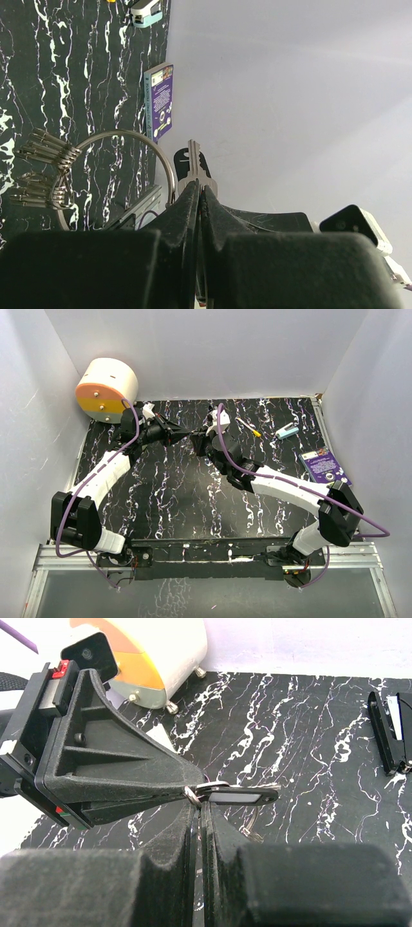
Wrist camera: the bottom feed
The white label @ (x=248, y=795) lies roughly 1.3 in from the fingertips.
